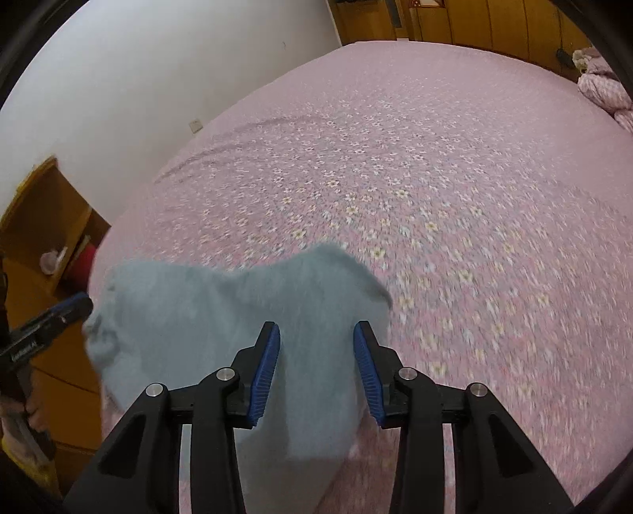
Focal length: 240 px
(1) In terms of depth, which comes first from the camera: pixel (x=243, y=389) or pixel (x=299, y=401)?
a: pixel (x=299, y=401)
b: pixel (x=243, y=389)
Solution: b
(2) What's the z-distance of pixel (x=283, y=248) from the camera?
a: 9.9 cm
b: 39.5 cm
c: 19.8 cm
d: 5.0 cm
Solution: c
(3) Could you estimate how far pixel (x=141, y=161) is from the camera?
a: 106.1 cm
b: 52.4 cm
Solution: a
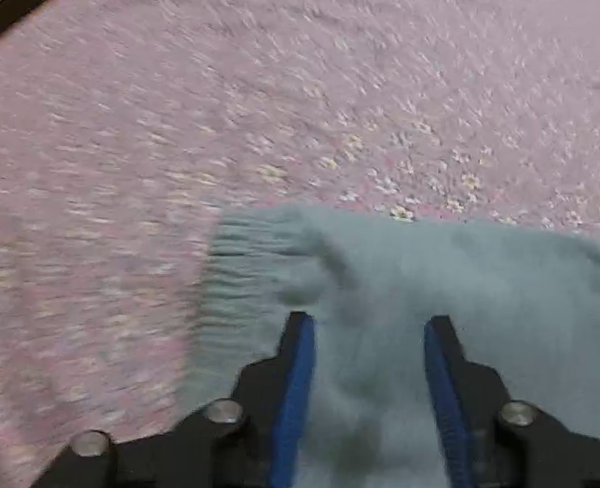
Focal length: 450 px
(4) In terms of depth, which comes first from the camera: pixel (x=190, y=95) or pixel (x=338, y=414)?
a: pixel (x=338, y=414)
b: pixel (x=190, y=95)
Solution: a
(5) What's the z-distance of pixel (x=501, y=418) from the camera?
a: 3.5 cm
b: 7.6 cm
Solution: b
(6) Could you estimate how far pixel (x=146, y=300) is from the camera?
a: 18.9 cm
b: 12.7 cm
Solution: a
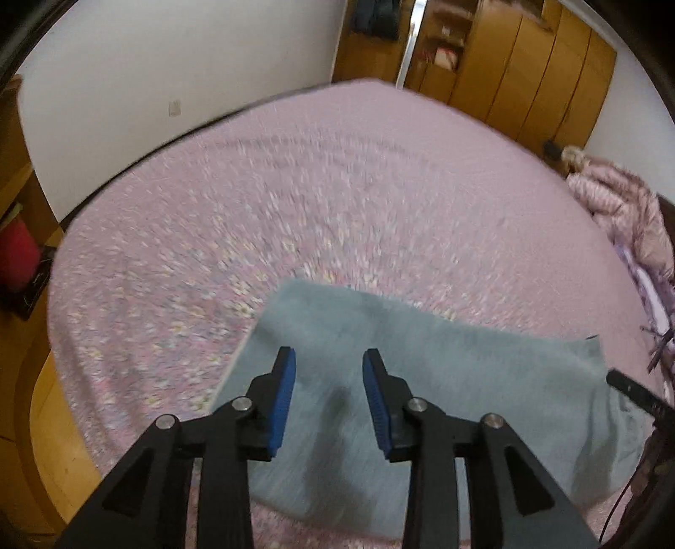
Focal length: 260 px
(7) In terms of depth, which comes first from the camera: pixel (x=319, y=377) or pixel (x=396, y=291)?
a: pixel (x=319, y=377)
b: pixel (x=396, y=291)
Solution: a
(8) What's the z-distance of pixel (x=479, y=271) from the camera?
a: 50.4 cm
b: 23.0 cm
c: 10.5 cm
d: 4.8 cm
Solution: b
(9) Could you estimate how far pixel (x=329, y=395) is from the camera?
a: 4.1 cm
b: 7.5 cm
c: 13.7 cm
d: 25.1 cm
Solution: c
